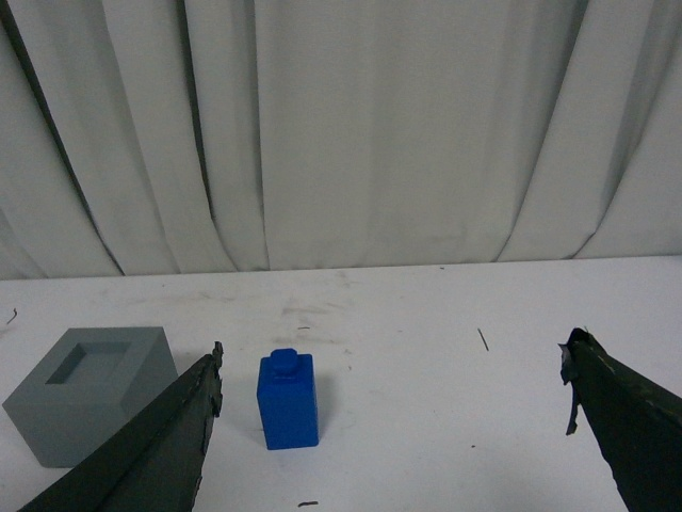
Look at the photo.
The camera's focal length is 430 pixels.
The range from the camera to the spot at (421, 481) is 342 millimetres.
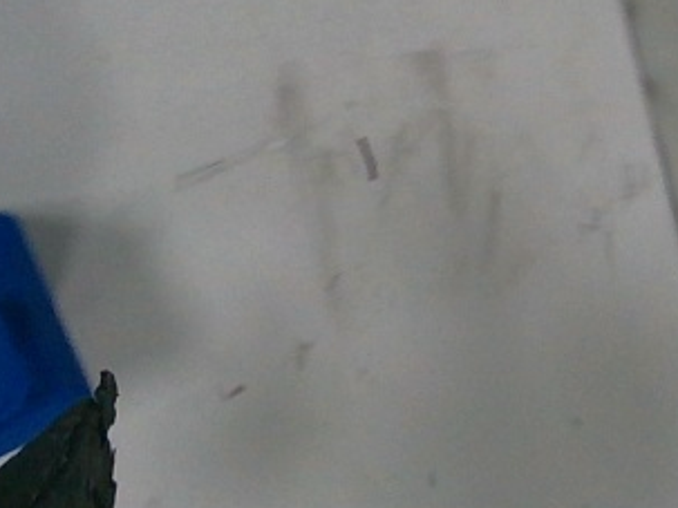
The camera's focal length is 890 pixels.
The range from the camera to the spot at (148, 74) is 265 millimetres.
